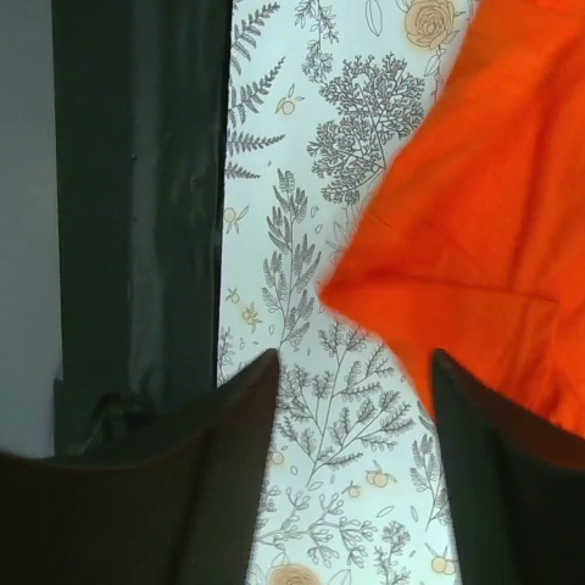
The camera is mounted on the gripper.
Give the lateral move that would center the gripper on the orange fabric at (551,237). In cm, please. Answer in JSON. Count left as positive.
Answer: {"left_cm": -10.2}
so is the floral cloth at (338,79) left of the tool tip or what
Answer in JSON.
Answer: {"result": true}
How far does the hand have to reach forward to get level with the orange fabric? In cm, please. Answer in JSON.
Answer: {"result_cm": 10.5}
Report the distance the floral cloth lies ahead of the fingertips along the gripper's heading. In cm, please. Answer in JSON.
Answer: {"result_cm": 18.5}
